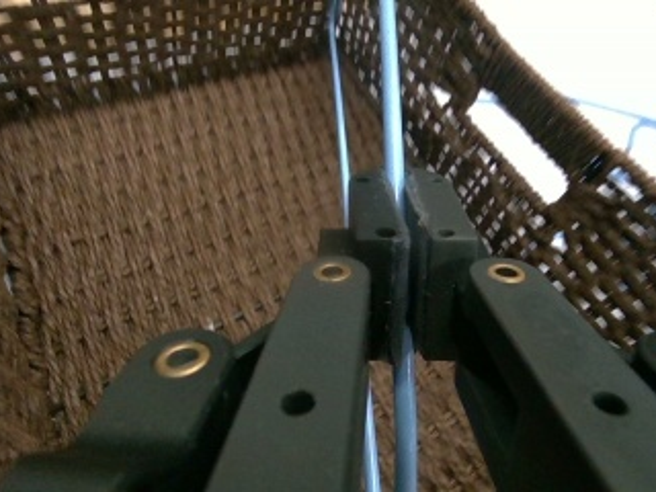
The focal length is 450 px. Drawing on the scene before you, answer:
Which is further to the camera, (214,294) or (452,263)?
(214,294)

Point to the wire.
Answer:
(394, 124)

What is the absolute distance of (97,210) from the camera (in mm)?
254

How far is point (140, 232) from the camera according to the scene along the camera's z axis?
0.25m

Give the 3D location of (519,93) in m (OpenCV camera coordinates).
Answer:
(0.103, -0.082, 0.230)

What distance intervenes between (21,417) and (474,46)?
270 millimetres

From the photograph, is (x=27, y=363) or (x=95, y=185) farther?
(x=95, y=185)

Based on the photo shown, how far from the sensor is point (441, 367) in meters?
0.24

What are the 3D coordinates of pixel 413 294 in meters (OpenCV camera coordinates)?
(0.019, 0.010, 0.095)

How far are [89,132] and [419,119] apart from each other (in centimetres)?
20.7

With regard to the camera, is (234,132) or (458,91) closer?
(458,91)

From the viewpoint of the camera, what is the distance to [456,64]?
0.853 ft

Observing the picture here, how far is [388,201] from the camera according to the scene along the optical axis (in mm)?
103

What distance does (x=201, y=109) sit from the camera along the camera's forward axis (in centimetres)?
30.7

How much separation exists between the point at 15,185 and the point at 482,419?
27.0cm

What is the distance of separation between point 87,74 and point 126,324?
16.7cm

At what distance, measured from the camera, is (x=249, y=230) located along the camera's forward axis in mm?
266

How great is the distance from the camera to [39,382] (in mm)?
205
